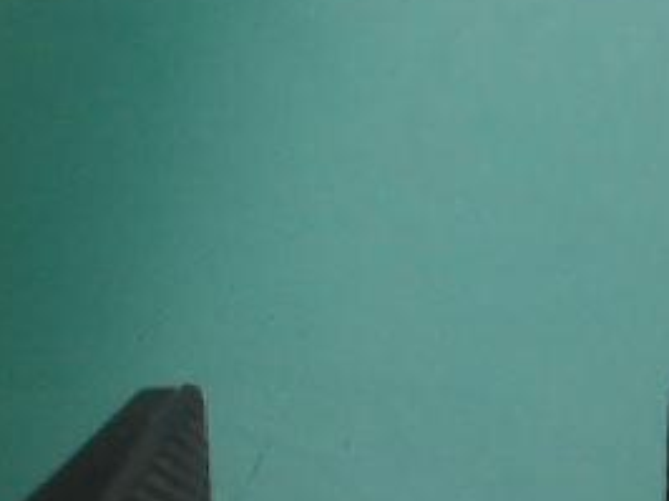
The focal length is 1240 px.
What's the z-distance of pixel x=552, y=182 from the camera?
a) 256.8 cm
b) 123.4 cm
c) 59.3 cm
c)
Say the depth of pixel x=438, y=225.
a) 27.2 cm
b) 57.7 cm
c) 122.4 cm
b)
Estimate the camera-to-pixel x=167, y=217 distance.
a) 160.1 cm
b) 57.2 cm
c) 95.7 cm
b)
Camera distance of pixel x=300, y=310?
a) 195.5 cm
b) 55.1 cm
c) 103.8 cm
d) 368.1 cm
b)
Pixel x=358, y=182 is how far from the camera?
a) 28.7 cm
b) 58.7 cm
b)
